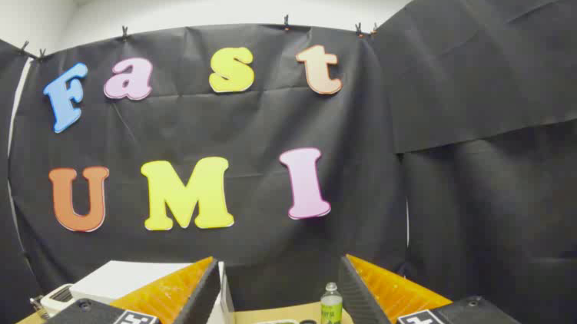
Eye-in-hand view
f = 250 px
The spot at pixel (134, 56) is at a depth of 0.878 meters.
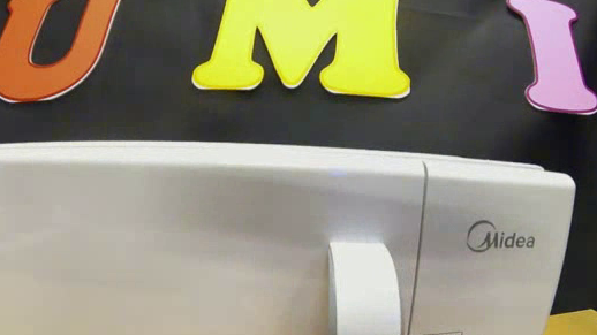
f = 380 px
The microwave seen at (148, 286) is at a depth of 0.128 meters.
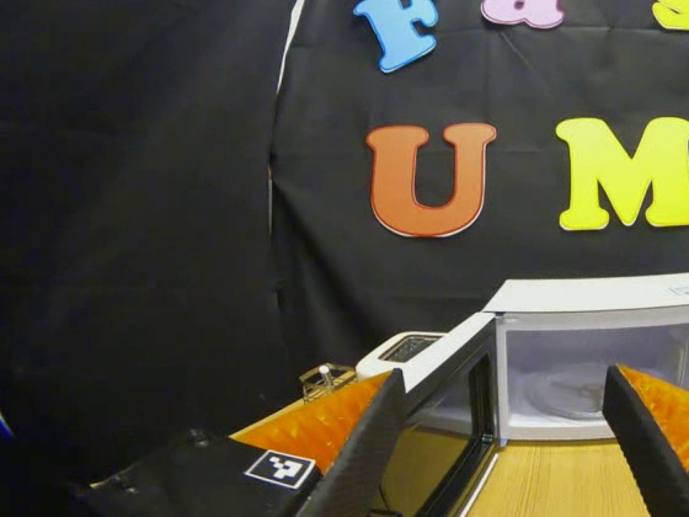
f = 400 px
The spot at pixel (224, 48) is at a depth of 0.850 meters.
